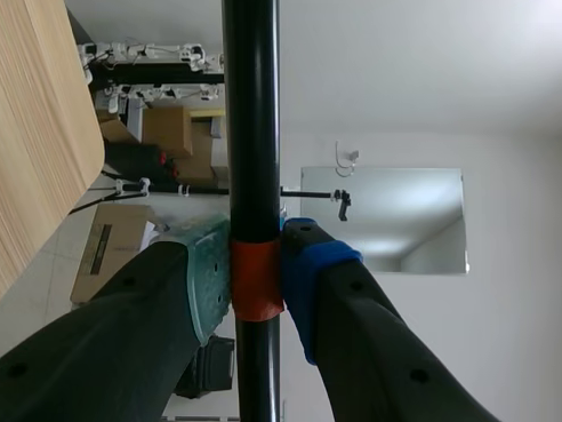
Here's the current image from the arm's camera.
Which is farther from the spot the photo was taken from, the point at (464, 85) or the point at (428, 176)?
[a] the point at (464, 85)
[b] the point at (428, 176)
[b] the point at (428, 176)
Range to the point at (482, 129)?
[a] 2.50 meters
[b] 3.60 meters
[a] 2.50 meters
Depth to the point at (290, 398), please.
[a] 4.25 meters
[b] 1.22 meters
[c] 7.93 meters
[d] 2.28 meters
[d] 2.28 meters
Of the point at (353, 52) and the point at (449, 310), which is a longer way from the camera?
[a] the point at (353, 52)
[b] the point at (449, 310)
[b] the point at (449, 310)
Distance of the point at (314, 96) from the lens?
[a] 2.32 meters
[b] 1.08 meters
[a] 2.32 meters
